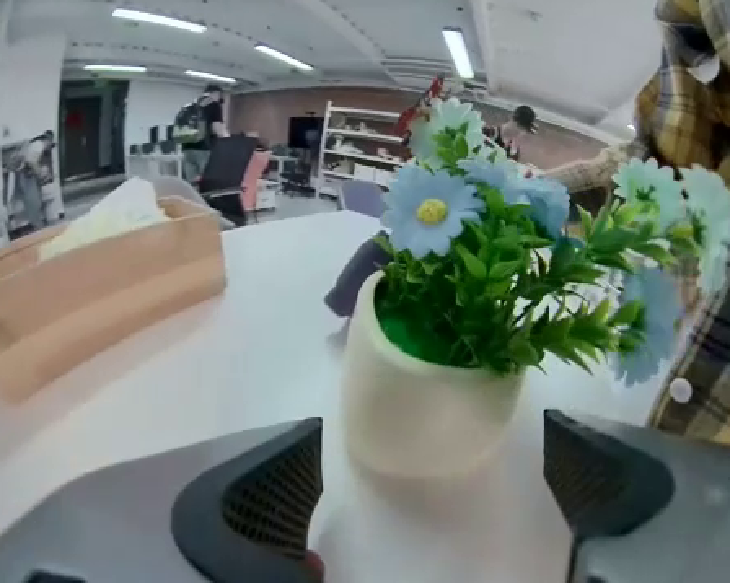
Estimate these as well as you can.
* **the point at (442, 342) depth estimate (m):** 0.097
* **the point at (414, 315) depth estimate (m):** 0.104
* **the point at (375, 253) depth estimate (m):** 0.175
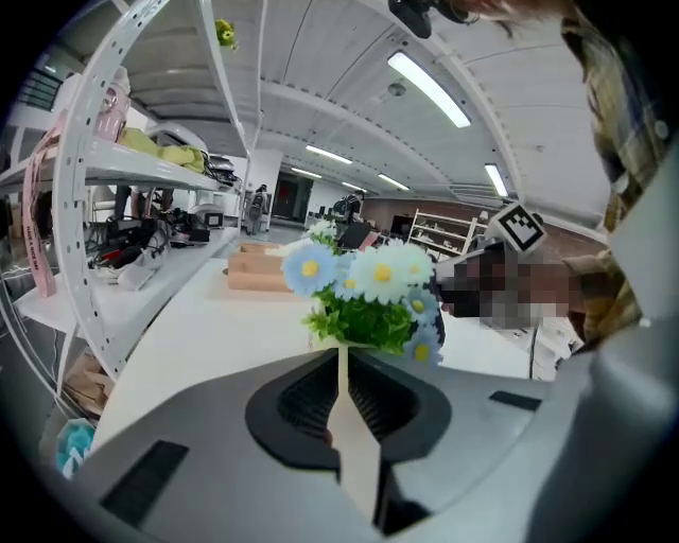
* **the point at (231, 317) depth estimate (m):** 0.224
* **the point at (460, 139) depth estimate (m):** 1.900
* **the point at (467, 162) depth estimate (m):** 2.458
